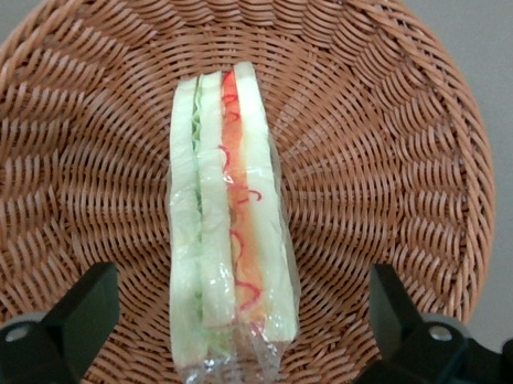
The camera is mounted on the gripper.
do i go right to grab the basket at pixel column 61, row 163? no
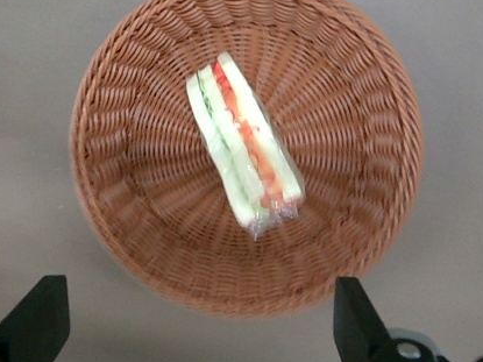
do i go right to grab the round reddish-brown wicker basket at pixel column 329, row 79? yes
